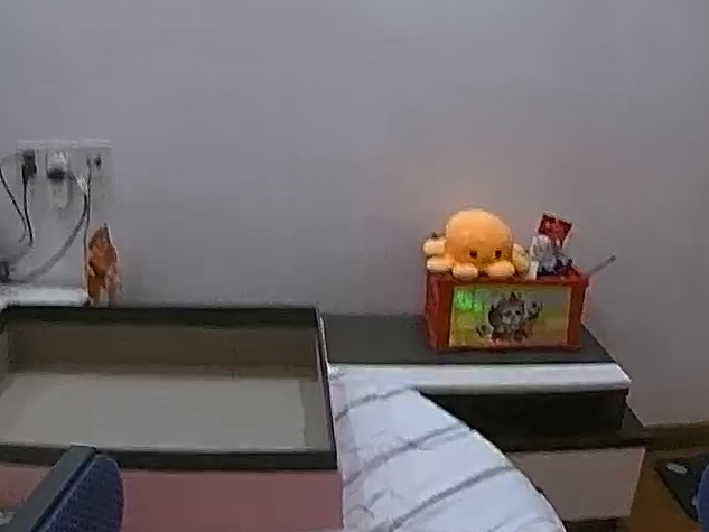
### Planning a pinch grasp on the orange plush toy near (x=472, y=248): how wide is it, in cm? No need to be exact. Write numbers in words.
nineteen centimetres

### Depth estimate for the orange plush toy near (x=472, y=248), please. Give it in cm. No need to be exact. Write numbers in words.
one hundred thirty-eight centimetres

